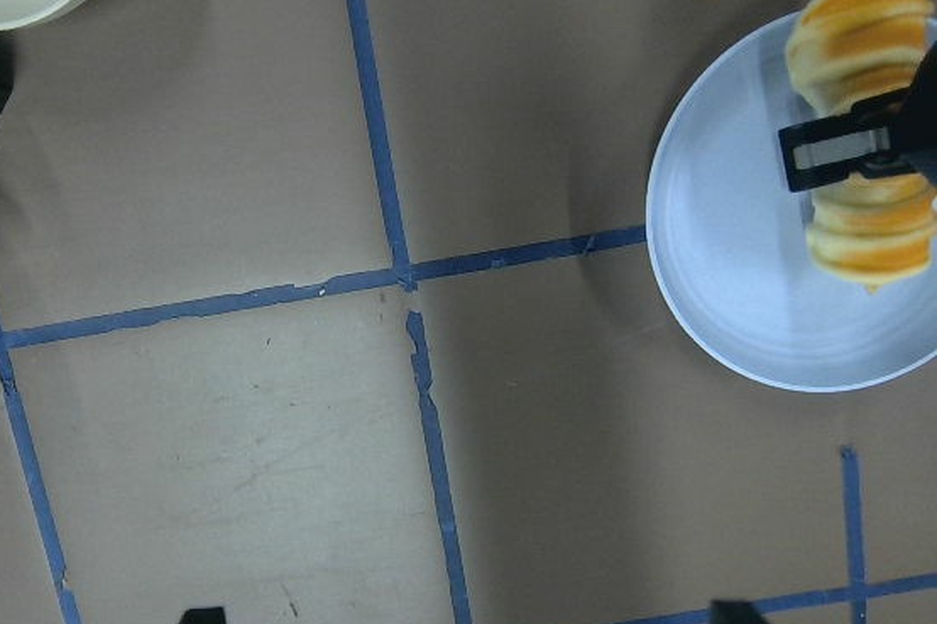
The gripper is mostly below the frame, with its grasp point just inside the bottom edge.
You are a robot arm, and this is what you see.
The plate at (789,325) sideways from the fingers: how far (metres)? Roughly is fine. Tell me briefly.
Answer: Maybe 0.20 m right.
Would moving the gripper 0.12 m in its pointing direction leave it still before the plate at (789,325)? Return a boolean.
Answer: True
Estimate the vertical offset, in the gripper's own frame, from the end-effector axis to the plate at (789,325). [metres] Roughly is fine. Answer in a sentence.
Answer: It's 0.03 m up.
